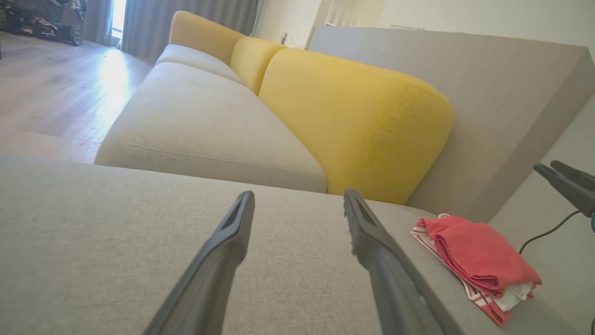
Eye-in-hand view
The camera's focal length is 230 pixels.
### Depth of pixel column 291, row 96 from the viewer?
About 107.8cm.

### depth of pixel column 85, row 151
88.1cm or so.

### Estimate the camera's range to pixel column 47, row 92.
Around 115.4cm.

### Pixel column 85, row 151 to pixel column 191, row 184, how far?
Best guess: 89.1cm.

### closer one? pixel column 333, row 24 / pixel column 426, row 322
Pixel column 426, row 322.

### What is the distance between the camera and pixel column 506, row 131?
It's 61.6cm away.

